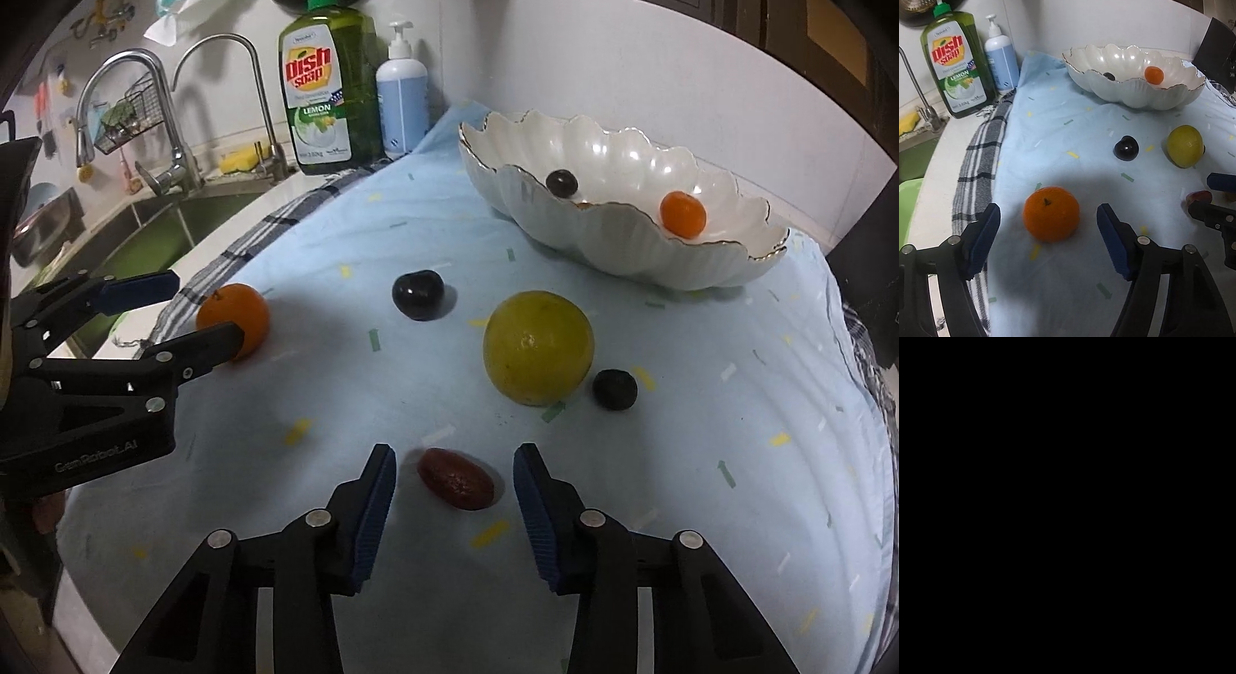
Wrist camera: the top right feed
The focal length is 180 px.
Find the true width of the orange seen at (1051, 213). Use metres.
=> 0.044 metres.
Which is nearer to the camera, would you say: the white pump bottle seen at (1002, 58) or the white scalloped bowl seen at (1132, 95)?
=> The white scalloped bowl.
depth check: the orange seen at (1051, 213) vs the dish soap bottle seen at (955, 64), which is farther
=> The dish soap bottle.
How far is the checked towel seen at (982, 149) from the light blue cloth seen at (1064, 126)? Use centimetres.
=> 11.8 centimetres.
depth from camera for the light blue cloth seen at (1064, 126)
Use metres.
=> 0.235 metres.
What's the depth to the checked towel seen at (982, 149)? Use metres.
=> 0.231 metres.
